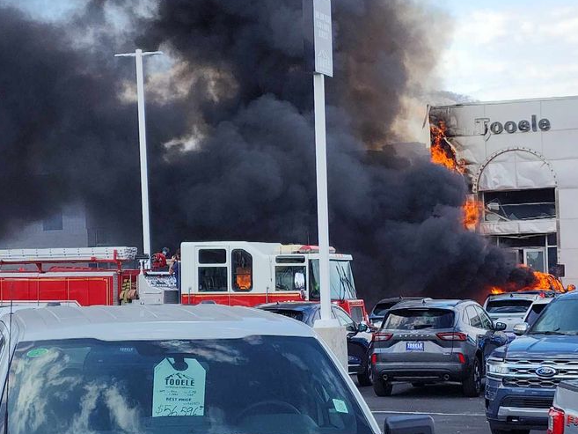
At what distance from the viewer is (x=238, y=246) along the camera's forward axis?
79.0 ft

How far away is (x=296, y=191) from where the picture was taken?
43817 millimetres

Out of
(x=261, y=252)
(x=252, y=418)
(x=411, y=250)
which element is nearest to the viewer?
(x=252, y=418)

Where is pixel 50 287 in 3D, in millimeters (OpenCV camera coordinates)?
(-4823, 1424, 23425)

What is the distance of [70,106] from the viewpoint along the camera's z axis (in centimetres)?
4767

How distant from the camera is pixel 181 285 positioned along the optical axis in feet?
79.6

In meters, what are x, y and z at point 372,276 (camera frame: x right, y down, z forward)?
(3.14, 2.25, 43.75)

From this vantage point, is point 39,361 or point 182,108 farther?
point 182,108

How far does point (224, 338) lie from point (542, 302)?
18.4 meters

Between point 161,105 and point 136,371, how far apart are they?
43.2 meters

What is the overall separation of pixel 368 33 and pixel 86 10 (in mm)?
11808

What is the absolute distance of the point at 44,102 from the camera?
48.2m

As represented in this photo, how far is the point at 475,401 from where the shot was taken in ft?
58.2

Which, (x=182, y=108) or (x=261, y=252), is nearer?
(x=261, y=252)

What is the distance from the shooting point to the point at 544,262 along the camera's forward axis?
160 ft

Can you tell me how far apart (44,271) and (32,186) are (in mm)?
25179

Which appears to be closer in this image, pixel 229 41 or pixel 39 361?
pixel 39 361

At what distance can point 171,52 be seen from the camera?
4884 centimetres

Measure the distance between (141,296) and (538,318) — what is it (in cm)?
1225

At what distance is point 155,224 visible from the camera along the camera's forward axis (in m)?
45.4

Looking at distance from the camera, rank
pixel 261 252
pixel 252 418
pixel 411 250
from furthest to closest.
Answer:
pixel 411 250, pixel 261 252, pixel 252 418

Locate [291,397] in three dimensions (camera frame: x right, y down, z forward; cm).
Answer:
(1, 75, 486)

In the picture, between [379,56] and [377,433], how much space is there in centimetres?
4498
